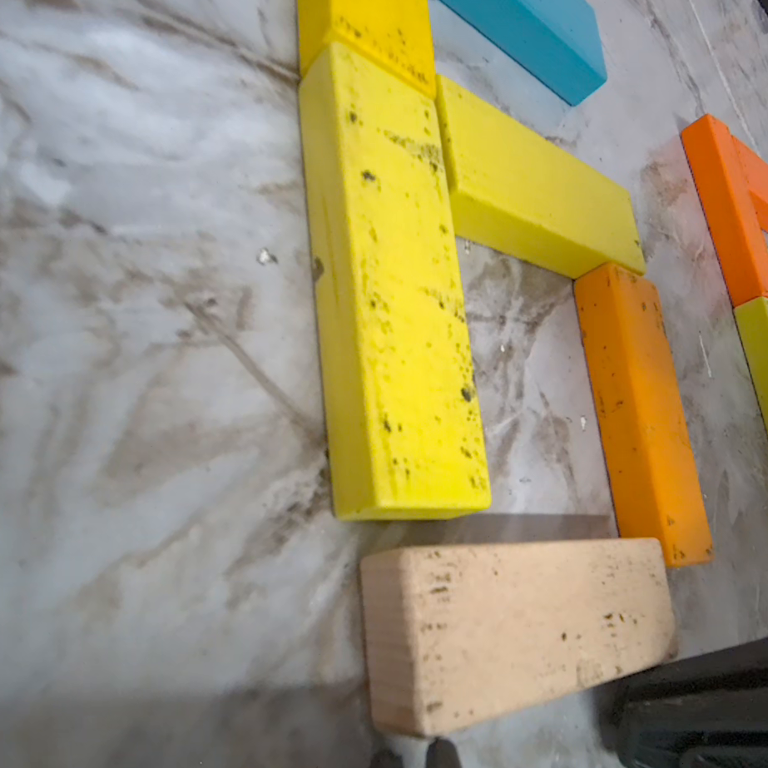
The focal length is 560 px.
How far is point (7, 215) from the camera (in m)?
0.081
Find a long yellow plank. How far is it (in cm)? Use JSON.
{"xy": [405, 433], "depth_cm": 10.0}
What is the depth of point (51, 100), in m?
0.088
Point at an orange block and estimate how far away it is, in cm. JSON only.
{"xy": [655, 486], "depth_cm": 15.7}
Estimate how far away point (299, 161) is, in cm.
11.8
